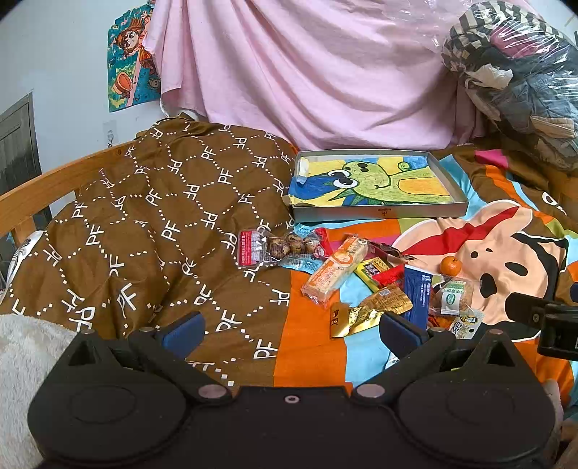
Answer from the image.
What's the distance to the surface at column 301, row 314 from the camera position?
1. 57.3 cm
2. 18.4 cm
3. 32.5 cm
3
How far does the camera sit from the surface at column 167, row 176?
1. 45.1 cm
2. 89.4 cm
1
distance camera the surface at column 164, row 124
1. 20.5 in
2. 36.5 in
1
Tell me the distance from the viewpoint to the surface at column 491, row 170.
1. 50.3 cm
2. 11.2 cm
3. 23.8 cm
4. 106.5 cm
1
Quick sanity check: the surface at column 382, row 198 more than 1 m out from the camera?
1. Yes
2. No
2
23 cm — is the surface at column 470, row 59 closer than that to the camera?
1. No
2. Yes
1
